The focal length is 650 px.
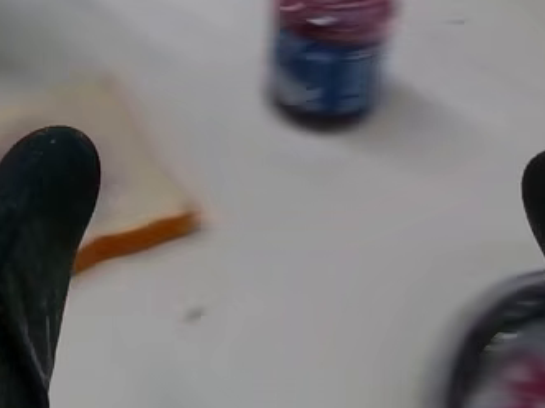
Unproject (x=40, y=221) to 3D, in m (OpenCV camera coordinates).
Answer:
(-0.029, 0.002, 0.080)

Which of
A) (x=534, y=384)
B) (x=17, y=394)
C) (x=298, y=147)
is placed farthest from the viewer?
(x=298, y=147)

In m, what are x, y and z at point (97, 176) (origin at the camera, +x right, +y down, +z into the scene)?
(-0.028, -0.004, 0.103)

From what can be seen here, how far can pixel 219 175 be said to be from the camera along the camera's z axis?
28.9 cm

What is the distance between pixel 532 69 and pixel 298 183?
0.168m

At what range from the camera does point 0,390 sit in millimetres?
70

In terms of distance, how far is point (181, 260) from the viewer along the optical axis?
0.843 ft

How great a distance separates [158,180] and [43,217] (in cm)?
18.6

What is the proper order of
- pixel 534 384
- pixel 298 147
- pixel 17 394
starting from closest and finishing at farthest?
pixel 17 394, pixel 534 384, pixel 298 147

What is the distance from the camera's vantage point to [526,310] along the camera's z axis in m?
0.235

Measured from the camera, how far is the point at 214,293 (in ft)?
0.815

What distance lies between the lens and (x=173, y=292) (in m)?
0.247

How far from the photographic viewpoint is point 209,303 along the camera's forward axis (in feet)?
0.806

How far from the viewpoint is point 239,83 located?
1.096 ft

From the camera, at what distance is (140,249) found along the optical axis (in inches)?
10.15

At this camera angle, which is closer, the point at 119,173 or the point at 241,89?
the point at 119,173

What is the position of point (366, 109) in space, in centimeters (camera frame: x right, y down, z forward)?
(4.6, -4.7, 32.1)

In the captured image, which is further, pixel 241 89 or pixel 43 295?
pixel 241 89

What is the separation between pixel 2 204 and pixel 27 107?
0.228m

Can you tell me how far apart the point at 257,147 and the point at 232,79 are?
51 mm

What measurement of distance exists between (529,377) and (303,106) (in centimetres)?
15.2

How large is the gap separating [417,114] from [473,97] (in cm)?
3.7
